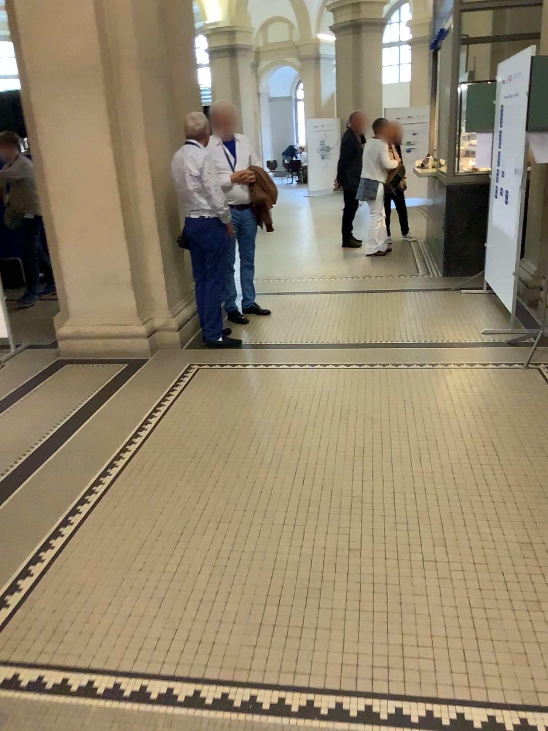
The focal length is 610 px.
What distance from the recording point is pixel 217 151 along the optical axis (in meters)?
4.38

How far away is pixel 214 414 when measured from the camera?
3.50 m

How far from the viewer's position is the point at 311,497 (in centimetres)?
263

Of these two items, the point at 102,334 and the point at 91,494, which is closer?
the point at 91,494

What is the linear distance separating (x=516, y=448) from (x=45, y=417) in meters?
2.62

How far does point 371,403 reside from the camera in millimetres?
3529

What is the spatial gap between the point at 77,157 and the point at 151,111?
0.62m

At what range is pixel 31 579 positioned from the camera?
2219 mm

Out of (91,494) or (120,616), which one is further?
(91,494)

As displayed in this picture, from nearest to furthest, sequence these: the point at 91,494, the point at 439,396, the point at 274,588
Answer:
1. the point at 274,588
2. the point at 91,494
3. the point at 439,396

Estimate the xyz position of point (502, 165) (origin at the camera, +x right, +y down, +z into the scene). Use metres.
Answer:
(1.69, -1.47, 4.52)

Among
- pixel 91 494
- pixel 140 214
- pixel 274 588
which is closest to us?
pixel 274 588

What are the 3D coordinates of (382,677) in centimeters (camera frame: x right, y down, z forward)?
(31, 89, 173)

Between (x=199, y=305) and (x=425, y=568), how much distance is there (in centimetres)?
290

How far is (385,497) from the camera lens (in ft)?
8.51

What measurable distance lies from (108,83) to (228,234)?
49.8 inches

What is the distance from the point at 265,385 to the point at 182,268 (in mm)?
1609

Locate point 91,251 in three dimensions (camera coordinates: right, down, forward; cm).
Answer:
(-133, -81, 440)

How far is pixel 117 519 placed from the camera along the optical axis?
2.55 m

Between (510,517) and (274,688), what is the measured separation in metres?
1.20

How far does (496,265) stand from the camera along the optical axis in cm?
487

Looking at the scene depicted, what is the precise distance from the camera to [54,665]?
1.83 metres
